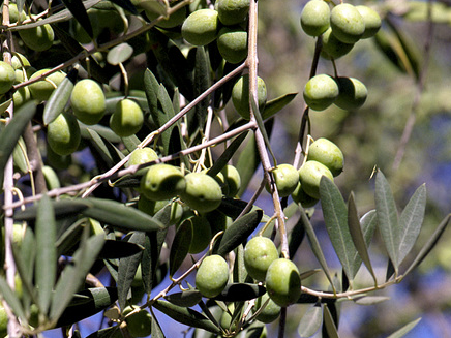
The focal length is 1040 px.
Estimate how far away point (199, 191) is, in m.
0.43
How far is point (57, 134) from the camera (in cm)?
47.8
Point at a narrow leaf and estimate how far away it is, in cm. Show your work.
Pixel: (337, 224)
Edges: (325, 177), (351, 278)
Span in the image = √((351 − 325)² + (278 − 177)²) = 104 px
Actual span ≈ 4.8 cm
Depth = focal length × actual span / span in the image = 1040 × 4.8 / 104 = 48.0 cm
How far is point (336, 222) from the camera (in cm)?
47.4
